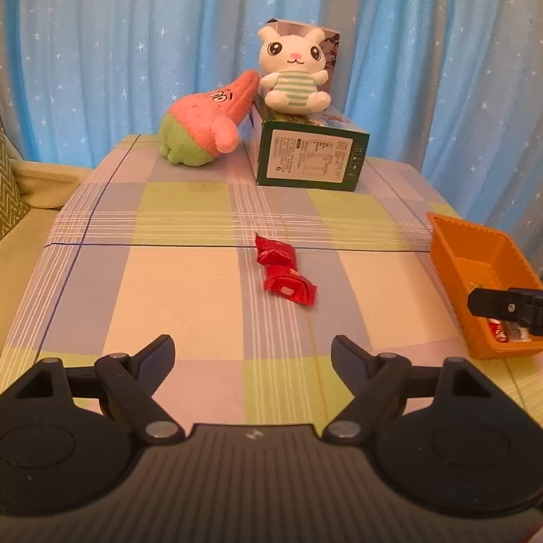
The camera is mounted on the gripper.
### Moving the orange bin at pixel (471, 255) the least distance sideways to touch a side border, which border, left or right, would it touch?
right

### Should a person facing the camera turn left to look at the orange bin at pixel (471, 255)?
yes

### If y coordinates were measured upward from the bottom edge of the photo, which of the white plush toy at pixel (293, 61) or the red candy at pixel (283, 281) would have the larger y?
the white plush toy

